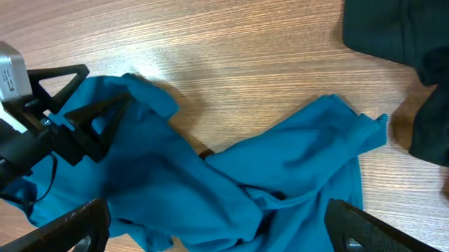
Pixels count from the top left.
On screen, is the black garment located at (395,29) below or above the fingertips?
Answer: above
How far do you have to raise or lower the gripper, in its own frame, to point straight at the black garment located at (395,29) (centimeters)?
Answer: 6.5 up
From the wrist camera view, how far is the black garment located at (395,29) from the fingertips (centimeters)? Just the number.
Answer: 26.6
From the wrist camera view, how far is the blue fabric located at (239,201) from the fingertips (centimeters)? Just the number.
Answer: 20.5
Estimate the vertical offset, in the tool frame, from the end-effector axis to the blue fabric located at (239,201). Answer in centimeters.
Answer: 13.7 down
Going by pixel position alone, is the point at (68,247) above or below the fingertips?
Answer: below
